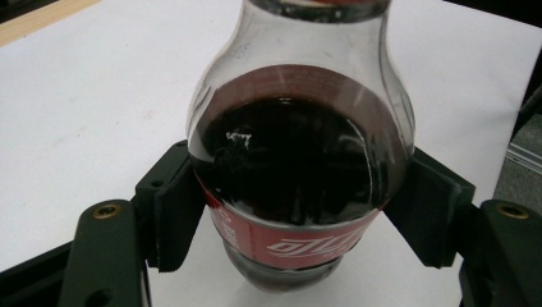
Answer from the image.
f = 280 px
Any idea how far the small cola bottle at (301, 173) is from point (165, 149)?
19.4 cm
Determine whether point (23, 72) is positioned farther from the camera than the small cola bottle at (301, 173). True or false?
True
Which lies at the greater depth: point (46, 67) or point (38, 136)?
Point (46, 67)
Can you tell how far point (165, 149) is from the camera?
23.7 cm
